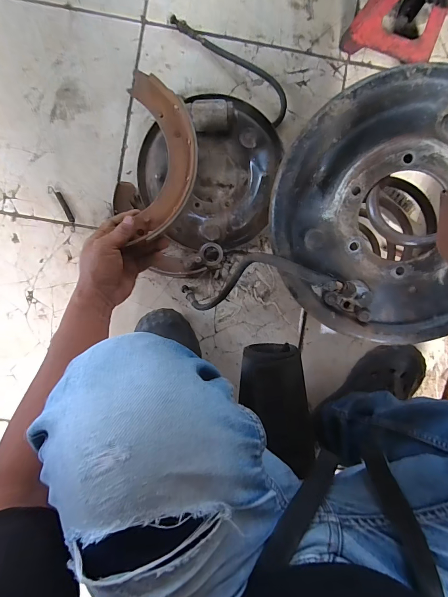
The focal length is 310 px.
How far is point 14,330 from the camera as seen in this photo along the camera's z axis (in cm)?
60.3

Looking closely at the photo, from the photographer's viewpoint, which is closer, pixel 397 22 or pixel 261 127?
pixel 261 127

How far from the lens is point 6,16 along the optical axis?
1.866 feet

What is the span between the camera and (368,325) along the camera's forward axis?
340 millimetres

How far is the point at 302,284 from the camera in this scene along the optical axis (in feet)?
1.099

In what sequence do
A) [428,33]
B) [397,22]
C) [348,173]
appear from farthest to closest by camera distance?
[397,22] → [428,33] → [348,173]

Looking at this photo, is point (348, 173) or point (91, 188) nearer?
point (348, 173)

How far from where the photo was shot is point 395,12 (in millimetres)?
571

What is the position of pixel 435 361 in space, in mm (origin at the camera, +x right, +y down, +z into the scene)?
(435, 130, 630)

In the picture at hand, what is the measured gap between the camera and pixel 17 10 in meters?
0.567

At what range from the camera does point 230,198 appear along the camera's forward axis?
1.883 feet

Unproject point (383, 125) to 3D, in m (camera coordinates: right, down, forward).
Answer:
(0.161, -0.174, 0.308)

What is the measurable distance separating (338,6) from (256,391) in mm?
722

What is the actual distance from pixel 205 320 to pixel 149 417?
1.442ft

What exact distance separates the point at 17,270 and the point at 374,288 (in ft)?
2.038

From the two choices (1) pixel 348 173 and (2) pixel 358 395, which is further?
(2) pixel 358 395

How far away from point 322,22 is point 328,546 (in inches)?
32.44

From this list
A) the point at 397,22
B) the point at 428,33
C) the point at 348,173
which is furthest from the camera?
the point at 397,22

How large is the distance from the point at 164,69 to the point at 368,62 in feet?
1.289

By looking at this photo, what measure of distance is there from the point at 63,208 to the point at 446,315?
63.3 centimetres

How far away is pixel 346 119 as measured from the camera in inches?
11.96

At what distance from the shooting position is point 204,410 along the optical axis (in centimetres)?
19.1

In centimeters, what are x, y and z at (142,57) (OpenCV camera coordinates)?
(-15.5, -45.7, 57.8)
